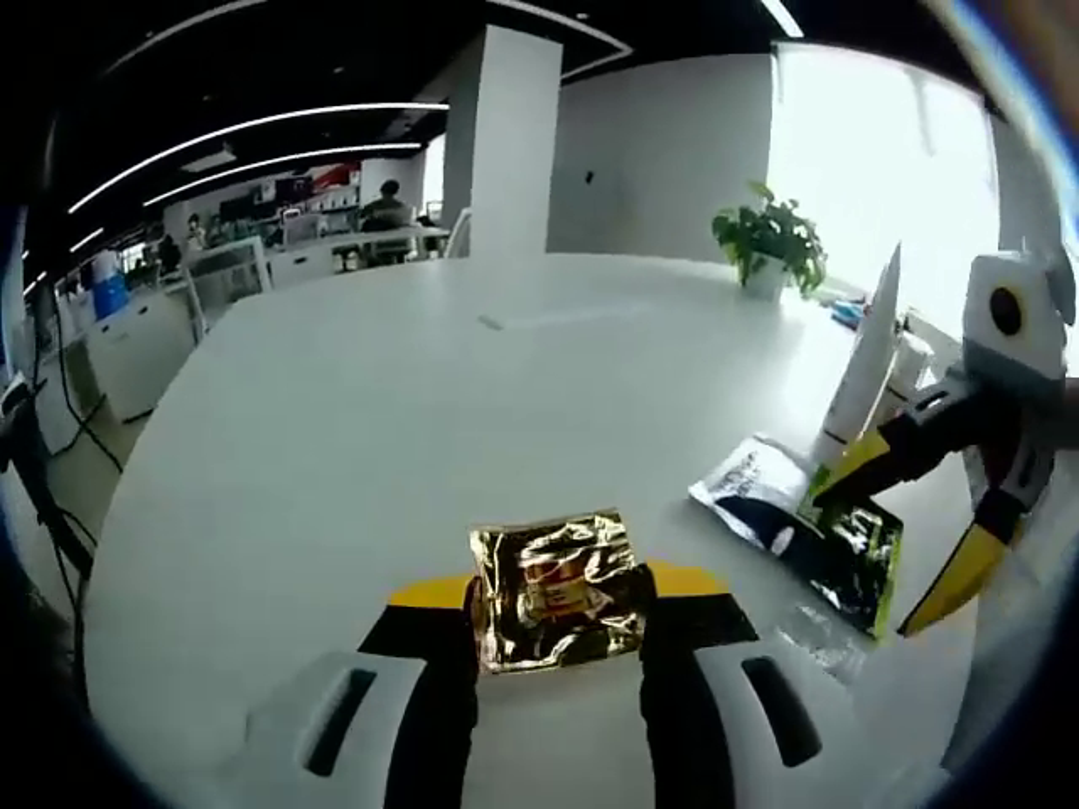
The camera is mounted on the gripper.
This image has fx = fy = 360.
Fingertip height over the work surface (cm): 4
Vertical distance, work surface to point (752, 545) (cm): 0
